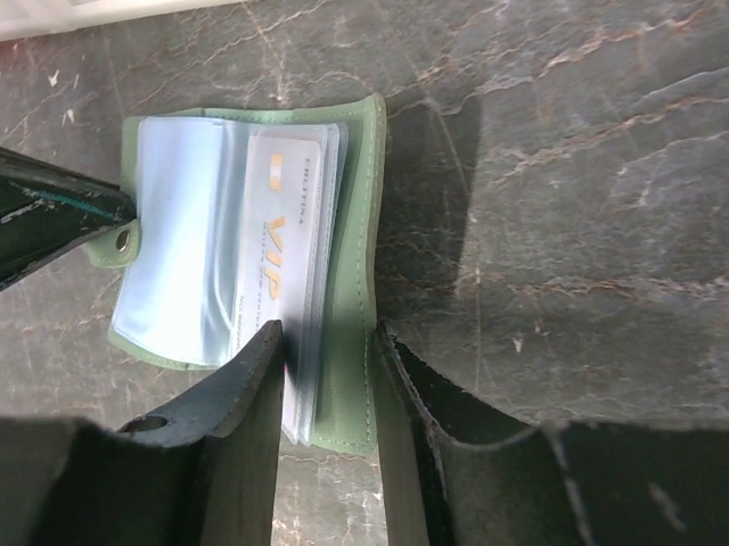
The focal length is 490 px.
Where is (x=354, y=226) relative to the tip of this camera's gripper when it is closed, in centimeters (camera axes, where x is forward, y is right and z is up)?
(0.0, 0.8, 3.1)

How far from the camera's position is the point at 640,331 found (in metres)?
0.125

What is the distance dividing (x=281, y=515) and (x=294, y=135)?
11.4 centimetres

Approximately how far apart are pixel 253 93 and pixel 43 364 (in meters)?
0.229

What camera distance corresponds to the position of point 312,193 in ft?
0.499

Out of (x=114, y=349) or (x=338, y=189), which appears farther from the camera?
(x=114, y=349)

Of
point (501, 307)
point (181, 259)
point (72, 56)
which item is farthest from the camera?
point (72, 56)

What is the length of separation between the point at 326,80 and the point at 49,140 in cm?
18.7

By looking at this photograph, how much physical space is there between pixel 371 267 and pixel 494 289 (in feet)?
0.118

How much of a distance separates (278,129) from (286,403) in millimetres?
104

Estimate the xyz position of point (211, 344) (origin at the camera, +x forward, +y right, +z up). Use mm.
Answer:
(192, -61, -28)

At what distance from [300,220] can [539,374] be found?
84mm

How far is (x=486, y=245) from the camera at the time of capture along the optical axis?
0.466 feet

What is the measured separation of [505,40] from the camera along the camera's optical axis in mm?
133

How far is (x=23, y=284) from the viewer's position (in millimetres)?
294

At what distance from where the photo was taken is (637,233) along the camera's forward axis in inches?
4.84

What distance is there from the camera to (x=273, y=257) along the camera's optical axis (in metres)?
0.164

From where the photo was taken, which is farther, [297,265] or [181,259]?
[181,259]

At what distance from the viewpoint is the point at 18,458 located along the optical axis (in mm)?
31

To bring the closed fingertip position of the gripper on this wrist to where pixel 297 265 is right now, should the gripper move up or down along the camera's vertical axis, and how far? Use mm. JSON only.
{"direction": "up", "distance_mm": 20}

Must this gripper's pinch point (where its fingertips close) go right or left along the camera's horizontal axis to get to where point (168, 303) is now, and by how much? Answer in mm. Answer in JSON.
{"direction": "left", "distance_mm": 72}

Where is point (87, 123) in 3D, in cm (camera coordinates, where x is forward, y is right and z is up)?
(23.8, -14.0, 7.5)

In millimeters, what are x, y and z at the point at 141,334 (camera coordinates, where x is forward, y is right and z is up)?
(213, -100, -28)

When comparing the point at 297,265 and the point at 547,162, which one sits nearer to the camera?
the point at 547,162

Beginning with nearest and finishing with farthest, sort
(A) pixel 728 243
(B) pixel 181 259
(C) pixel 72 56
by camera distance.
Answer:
1. (A) pixel 728 243
2. (B) pixel 181 259
3. (C) pixel 72 56

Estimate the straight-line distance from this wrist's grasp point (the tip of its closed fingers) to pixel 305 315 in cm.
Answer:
1.0

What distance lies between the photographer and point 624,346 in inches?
5.00
